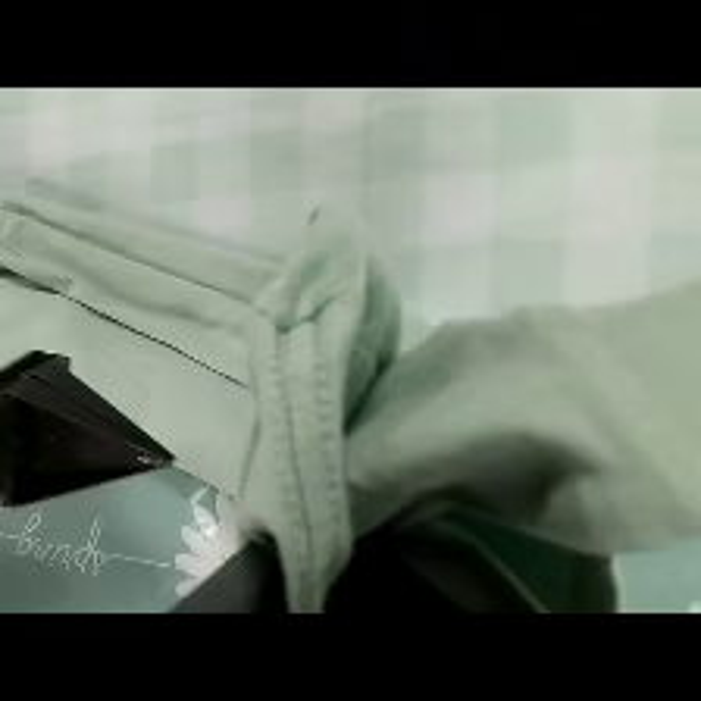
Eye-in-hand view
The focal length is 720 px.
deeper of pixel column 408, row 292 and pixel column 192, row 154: Pixel column 192, row 154
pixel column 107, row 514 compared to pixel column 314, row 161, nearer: Pixel column 314, row 161
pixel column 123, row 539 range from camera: 20.8 inches
